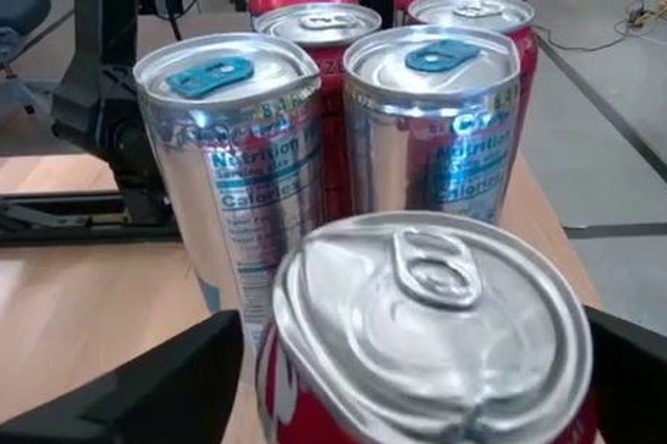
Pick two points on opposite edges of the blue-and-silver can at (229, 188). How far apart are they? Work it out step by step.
Real size ≈ 5.1 cm
Endpoints: (173, 206), (320, 161)
Apparent size = √((320 - 173)² + (206 - 161)²) = 154 px
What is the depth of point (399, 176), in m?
0.139
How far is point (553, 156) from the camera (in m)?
2.137
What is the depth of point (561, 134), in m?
2.293
